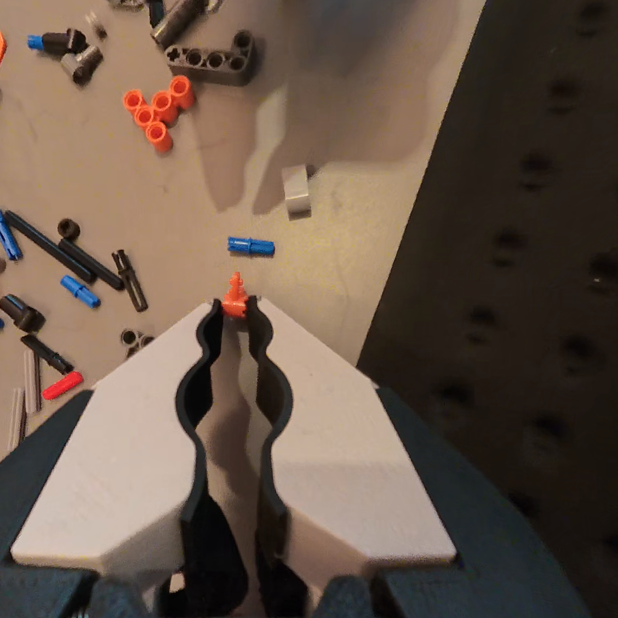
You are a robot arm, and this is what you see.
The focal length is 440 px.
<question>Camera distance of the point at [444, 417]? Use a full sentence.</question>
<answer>The point at [444, 417] appears at a camera distance of 0.125 metres.</answer>
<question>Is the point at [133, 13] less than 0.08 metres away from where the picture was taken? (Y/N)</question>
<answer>N</answer>
